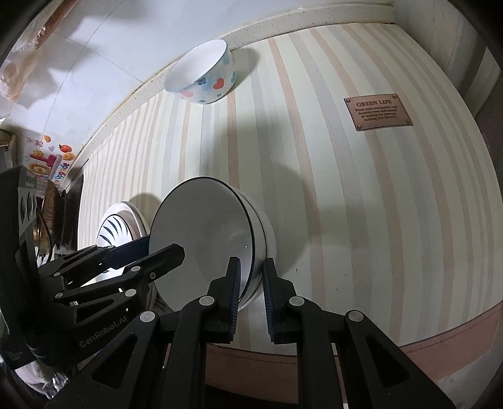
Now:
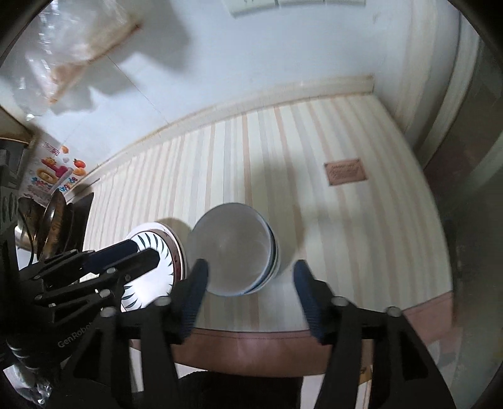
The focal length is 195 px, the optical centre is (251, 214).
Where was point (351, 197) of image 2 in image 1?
[392, 149]
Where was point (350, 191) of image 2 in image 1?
[390, 140]
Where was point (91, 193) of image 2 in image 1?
[82, 176]
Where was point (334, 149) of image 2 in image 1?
[359, 82]
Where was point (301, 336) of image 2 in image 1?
hidden
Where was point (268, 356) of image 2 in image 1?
[263, 379]
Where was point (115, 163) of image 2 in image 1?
[99, 139]
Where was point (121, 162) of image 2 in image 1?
[104, 136]
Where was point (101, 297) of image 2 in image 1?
on the gripper
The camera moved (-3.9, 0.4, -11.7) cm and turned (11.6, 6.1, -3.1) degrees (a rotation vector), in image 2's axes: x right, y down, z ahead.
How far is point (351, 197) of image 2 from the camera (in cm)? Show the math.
Same point in image 1: (392, 149)
Lens distortion: too large to triangulate
Estimated depth ~ 29.0 cm
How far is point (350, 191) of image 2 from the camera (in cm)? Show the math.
Same point in image 1: (390, 140)
Lens distortion: too large to triangulate
Estimated depth ~ 29.4 cm
